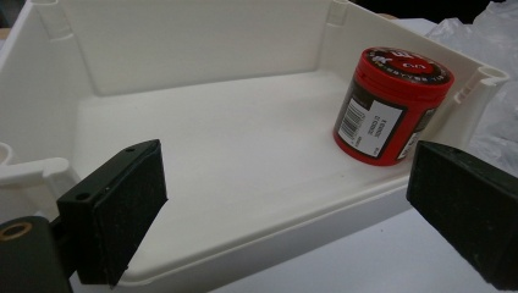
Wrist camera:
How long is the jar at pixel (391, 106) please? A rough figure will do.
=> 91 mm.
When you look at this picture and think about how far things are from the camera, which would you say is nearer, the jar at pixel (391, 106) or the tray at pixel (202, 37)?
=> The jar.
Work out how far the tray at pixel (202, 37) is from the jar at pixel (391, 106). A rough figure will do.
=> 182 mm.
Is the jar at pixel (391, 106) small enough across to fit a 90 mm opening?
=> Yes.
